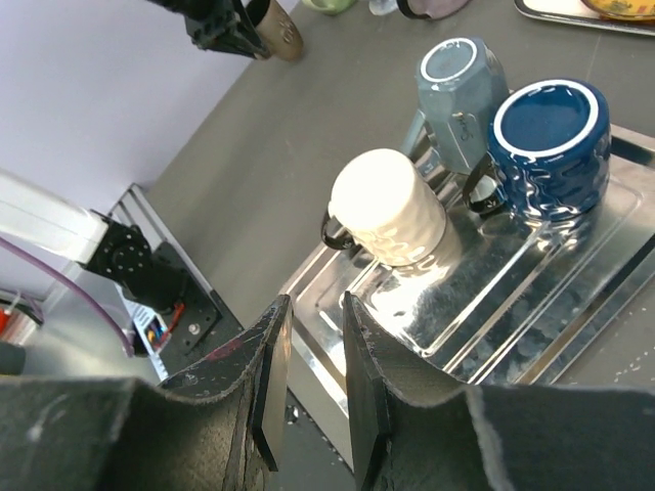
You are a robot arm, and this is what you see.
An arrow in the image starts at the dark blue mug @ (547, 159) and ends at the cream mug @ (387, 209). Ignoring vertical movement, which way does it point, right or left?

left

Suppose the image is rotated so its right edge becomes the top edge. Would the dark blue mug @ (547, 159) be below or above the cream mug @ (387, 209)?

above

